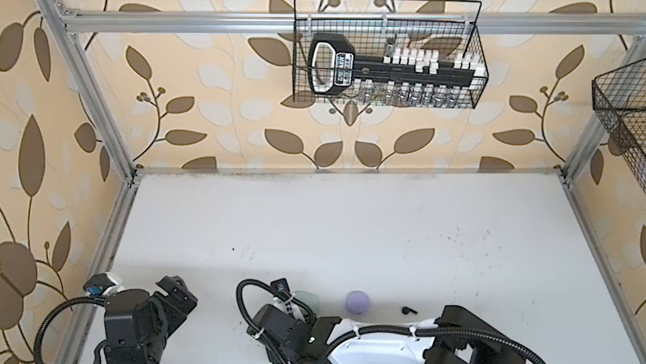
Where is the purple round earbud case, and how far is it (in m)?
(357, 302), 0.973 m
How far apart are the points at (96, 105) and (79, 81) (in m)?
0.070
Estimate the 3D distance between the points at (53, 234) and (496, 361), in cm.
87.8
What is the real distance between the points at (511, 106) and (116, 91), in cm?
93.5
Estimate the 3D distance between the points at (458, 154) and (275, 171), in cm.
48.7
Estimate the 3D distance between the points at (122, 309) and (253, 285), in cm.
24.3
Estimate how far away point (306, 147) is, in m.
1.214
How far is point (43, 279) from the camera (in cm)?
90.8
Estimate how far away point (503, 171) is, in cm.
125.2
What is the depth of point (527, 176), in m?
1.220
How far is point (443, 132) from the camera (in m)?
1.173
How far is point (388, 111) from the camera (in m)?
1.124
